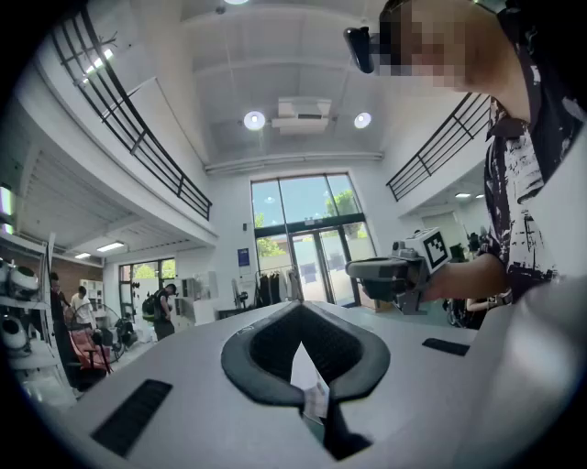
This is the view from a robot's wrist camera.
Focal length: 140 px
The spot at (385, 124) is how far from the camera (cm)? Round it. It's 415 centimetres away.
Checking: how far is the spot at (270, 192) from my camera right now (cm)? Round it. 487 centimetres.
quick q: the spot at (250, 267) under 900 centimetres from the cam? Yes.
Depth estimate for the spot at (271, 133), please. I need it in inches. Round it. That's 170 inches.
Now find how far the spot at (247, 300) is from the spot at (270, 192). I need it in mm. approx 3641 millimetres
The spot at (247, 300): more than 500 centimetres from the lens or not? No.
